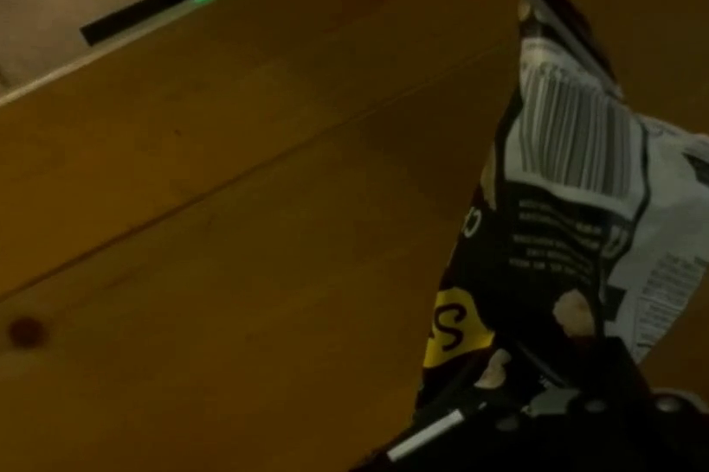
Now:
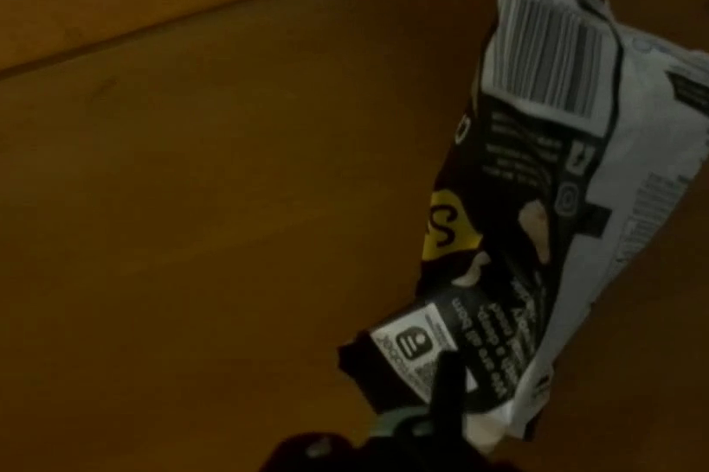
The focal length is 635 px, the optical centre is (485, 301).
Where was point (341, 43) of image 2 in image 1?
[354, 165]
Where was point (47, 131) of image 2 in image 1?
[175, 256]
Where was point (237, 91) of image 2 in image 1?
[293, 206]
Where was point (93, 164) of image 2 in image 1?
[207, 271]
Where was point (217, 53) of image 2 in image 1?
[278, 186]
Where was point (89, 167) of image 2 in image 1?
[204, 273]
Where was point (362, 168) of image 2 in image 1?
[379, 239]
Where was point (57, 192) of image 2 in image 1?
[185, 293]
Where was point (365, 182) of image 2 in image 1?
[383, 248]
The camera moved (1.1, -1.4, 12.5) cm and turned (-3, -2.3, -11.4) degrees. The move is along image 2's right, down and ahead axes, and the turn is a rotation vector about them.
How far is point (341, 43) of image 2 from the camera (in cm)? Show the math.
Match in image 1: (354, 165)
Lens distortion: small
Corrected for the turn = (354, 165) rotated by (3, 2.3, 11.4) degrees = (411, 110)
Parallax in x = 411 - 341 = 70 px
Pixels from centre = 411 - 485 = -74 px
Depth = (focal length * move right - pixels from centre * move ahead) / parallax = (635 * 1.1 - (-74) * 12.5) / 70 = (698.5 - (-925)) / 70 = 1623.5 / 70 = 23.2 cm
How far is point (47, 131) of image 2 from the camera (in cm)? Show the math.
Match in image 1: (175, 256)
Lens distortion: small
Corrected for the turn = (175, 256) rotated by (3, 2.3, 11.4) degrees = (222, 166)
Parallax in x = 222 - 47 = 175 px
Pixels from centre = 222 - 485 = -263 px
Depth = (focal length * move right - pixels from centre * move ahead) / parallax = (635 * 1.1 - (-263) * 12.5) / 175 = (698.5 - (-3287.5)) / 175 = 3986 / 175 = 22.8 cm
